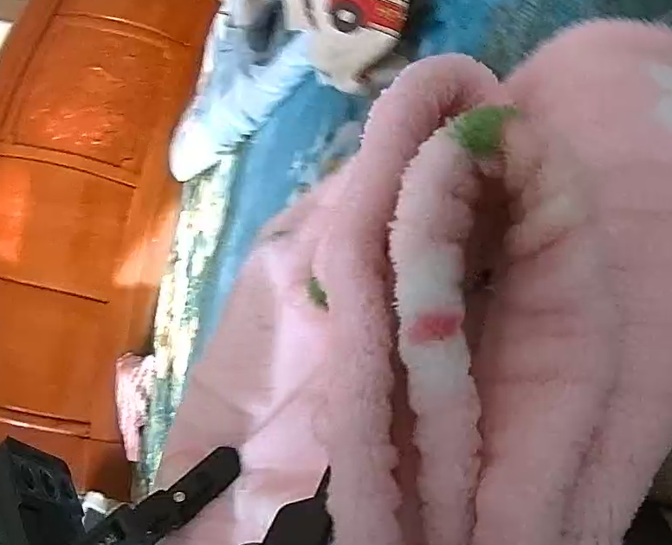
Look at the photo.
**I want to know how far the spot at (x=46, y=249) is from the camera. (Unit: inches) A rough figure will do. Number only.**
41

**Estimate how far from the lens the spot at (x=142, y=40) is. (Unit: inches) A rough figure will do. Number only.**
45

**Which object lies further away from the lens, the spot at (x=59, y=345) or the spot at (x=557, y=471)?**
spot at (x=59, y=345)

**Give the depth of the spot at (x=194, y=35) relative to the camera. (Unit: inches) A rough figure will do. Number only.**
47

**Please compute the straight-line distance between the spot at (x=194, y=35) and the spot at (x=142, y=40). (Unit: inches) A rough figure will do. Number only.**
5

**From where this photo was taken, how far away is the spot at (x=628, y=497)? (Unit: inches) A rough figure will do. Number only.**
3

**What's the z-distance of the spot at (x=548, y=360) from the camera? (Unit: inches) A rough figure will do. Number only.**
3

